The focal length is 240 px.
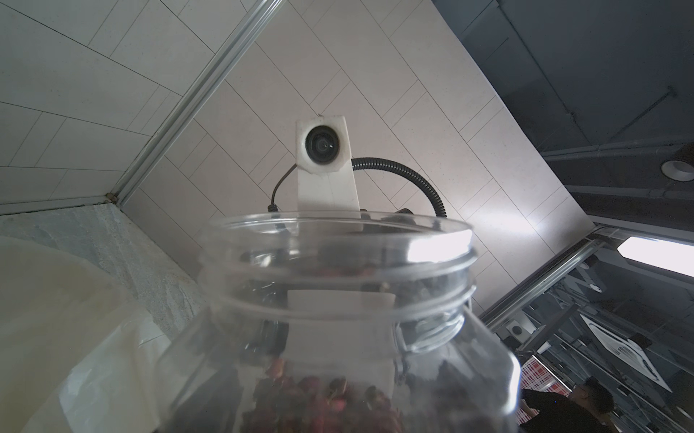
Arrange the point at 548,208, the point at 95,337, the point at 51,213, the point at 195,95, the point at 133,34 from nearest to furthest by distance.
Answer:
the point at 95,337, the point at 133,34, the point at 51,213, the point at 195,95, the point at 548,208

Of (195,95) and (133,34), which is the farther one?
(195,95)

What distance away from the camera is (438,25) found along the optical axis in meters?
0.59

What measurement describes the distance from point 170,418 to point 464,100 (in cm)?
75.7

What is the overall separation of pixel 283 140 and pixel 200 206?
29.8 centimetres

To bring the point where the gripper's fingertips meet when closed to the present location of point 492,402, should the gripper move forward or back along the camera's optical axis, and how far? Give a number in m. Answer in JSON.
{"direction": "back", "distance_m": 0.023}

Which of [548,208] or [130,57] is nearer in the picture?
[130,57]

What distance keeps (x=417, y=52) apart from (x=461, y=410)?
28.33 inches

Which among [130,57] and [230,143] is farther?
[230,143]

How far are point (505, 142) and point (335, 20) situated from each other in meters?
0.52

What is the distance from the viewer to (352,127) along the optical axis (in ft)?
2.10

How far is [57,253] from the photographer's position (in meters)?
0.18

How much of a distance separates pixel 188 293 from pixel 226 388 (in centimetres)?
65.7

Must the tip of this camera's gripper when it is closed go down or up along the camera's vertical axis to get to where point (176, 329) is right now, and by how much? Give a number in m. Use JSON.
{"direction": "down", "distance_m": 0.161}

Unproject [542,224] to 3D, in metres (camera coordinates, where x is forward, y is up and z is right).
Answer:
(0.685, 0.006, 0.581)

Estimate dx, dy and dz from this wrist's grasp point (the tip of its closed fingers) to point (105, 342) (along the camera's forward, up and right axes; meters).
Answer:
(0.082, -0.029, -0.170)

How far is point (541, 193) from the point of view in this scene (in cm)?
66.7

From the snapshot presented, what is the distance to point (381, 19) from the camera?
0.59m

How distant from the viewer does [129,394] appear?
0.17 metres

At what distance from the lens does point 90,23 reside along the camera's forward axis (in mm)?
360

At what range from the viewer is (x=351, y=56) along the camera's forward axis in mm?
608

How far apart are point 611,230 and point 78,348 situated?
3.553ft

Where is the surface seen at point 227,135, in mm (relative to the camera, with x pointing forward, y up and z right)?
(658, 233, -298)

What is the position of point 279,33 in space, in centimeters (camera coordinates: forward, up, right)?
(60.0, 45.0, -14.3)

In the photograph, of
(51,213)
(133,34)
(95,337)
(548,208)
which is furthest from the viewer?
(548,208)

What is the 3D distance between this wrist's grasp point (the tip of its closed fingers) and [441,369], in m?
0.04

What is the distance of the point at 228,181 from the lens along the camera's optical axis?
0.69 meters
